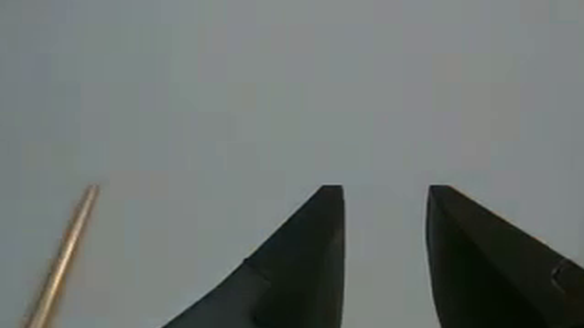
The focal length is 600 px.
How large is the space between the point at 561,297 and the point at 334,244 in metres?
0.03

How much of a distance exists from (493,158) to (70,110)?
22.5 centimetres

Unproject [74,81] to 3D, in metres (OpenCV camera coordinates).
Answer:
(-0.121, -0.047, 0.340)

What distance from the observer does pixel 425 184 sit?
285 mm

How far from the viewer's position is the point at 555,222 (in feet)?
0.88

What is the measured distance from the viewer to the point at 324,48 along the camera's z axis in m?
0.32

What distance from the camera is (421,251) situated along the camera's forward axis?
0.903 feet

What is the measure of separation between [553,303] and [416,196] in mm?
220

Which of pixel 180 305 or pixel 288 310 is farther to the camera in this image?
pixel 180 305

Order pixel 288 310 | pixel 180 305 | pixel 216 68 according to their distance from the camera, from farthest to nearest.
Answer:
1. pixel 216 68
2. pixel 180 305
3. pixel 288 310

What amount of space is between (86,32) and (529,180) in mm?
258

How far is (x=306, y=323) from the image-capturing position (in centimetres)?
6.3

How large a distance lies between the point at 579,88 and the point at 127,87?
239mm

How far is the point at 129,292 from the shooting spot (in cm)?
29.4

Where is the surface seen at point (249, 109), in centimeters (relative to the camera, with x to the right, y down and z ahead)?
(-2.1, -2.9, 31.6)

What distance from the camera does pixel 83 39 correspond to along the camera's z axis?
1.147 feet

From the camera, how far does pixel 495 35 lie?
305 millimetres

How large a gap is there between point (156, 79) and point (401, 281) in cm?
16.9

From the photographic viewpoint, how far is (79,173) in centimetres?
32.0

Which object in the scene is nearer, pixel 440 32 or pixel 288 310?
pixel 288 310

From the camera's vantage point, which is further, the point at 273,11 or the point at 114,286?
the point at 273,11

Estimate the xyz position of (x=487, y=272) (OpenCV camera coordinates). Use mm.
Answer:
(26, 14, 79)

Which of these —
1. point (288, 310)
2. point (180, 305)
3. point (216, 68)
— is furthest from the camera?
point (216, 68)
